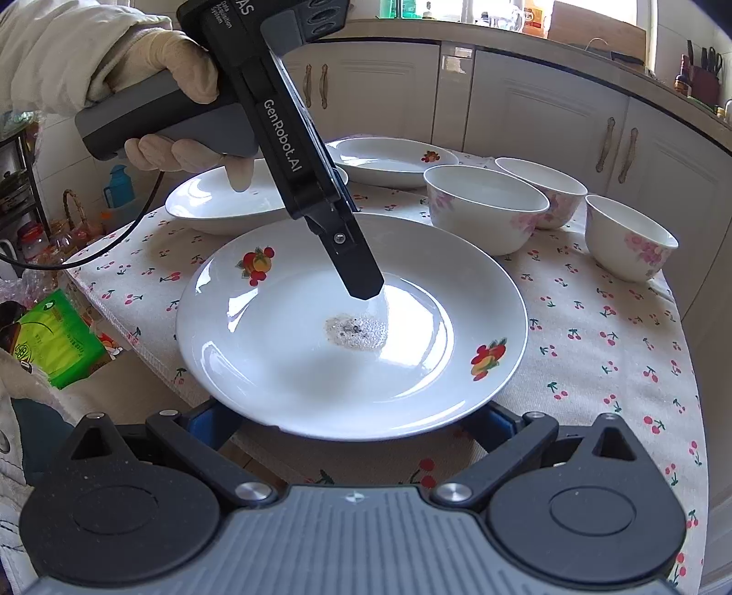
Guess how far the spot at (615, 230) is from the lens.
224 mm
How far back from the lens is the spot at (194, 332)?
140 mm
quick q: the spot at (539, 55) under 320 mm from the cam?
no
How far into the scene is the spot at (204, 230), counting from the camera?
268 mm
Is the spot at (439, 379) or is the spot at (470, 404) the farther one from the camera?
the spot at (439, 379)
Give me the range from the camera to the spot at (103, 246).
281 mm
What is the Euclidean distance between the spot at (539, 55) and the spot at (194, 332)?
810 mm
